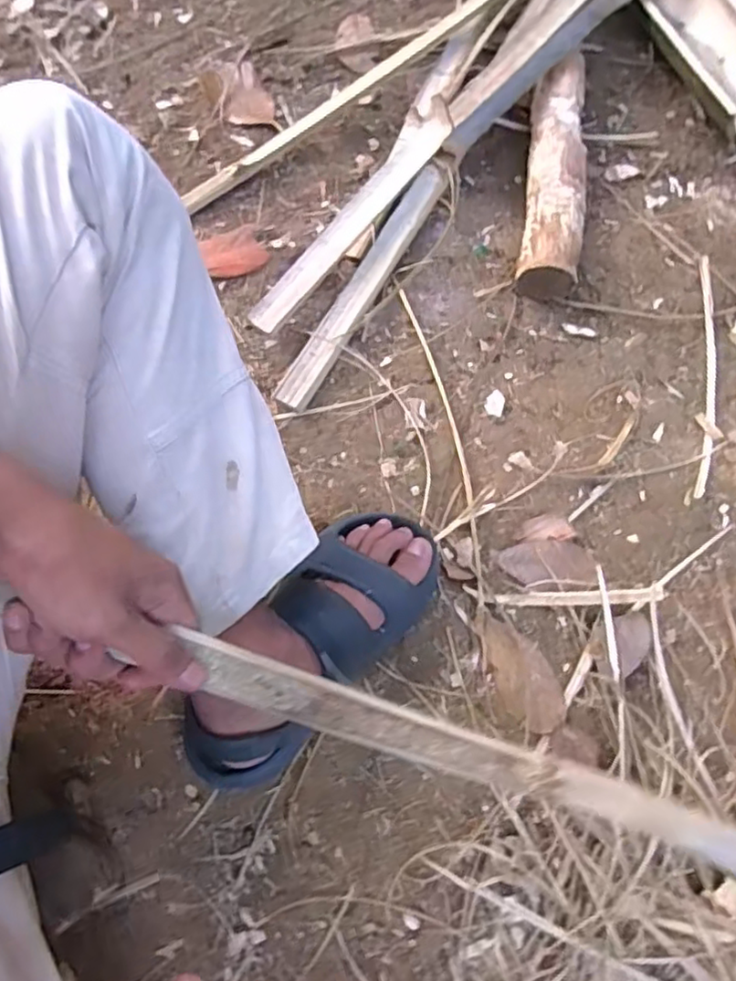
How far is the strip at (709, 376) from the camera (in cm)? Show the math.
Endpoints: (708, 256), (702, 496)
Real size ≈ 24.4 cm
Apparent size = √((708 − 702)² + (496 − 256)²) = 240 px
Focal length ≈ 660 px
Depth = focal length × real size ÷ apparent size = 660 × 24.4 ÷ 240 = 67.1 cm
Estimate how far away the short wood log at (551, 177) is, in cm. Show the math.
Endpoints: (570, 55), (546, 302)
Real size ≈ 27.7 cm
Apparent size = √((570 − 546)² + (302 − 55)²) = 248 px
Depth = focal length × real size ÷ apparent size = 660 × 27.7 ÷ 248 = 73.7 cm
